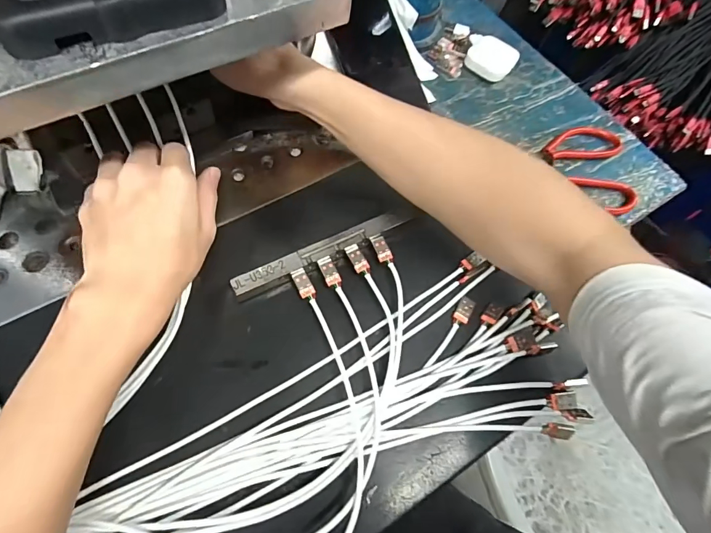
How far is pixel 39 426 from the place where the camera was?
190 mm

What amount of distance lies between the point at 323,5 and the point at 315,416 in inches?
10.46

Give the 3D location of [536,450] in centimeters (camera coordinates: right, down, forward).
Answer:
(36.2, 36.8, 87.4)

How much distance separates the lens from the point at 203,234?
0.920 ft

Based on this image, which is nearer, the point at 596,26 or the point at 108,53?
the point at 108,53

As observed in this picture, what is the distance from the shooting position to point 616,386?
22.3cm

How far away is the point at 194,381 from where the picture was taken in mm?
298

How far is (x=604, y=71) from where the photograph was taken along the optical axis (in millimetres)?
594

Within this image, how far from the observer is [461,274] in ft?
1.141

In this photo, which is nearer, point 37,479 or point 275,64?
point 37,479

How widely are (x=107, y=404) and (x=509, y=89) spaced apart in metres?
0.470

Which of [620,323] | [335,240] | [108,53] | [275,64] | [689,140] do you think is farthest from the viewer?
[689,140]

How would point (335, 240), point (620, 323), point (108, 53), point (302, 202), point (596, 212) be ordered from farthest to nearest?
point (302, 202)
point (335, 240)
point (596, 212)
point (620, 323)
point (108, 53)

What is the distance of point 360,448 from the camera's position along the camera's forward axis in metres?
0.275

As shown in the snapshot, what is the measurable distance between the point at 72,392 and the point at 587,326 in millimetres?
280

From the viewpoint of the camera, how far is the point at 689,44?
55.9 centimetres

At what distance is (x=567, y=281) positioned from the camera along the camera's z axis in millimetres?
263

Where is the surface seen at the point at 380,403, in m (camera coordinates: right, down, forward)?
(0.016, 0.094, 0.291)

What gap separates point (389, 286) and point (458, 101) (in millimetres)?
236

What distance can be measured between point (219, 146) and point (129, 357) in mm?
218

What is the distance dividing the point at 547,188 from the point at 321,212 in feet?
0.617

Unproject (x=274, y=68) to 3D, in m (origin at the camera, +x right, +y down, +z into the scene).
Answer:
(-0.062, -0.151, 0.292)

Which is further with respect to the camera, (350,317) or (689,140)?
(689,140)
